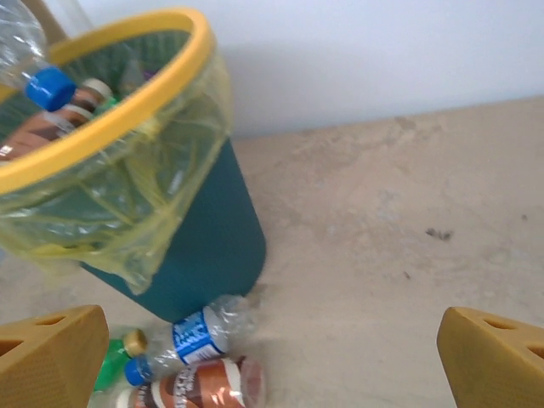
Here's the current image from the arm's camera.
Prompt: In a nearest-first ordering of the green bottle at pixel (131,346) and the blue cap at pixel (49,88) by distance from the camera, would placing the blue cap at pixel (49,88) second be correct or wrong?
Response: Wrong.

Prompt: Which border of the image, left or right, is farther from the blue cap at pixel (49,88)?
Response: Right.

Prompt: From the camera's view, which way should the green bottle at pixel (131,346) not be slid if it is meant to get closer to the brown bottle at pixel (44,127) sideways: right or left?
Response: Right.

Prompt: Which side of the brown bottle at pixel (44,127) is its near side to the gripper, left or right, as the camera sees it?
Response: Right.

